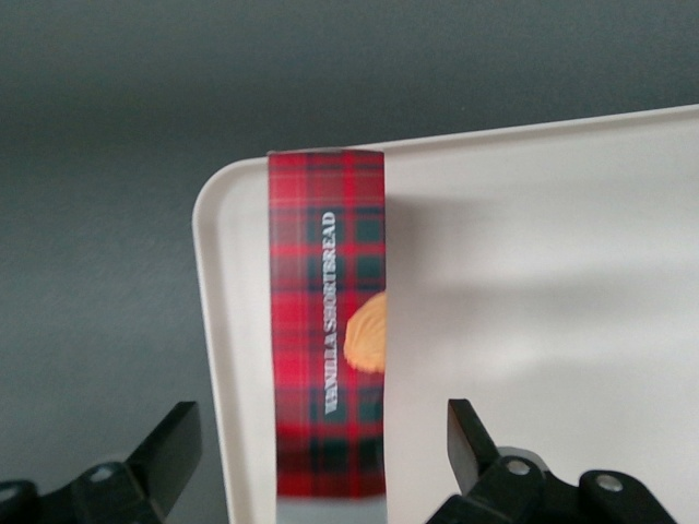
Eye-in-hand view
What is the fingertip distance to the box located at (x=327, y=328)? The box located at (x=327, y=328) is 3.6 centimeters away.
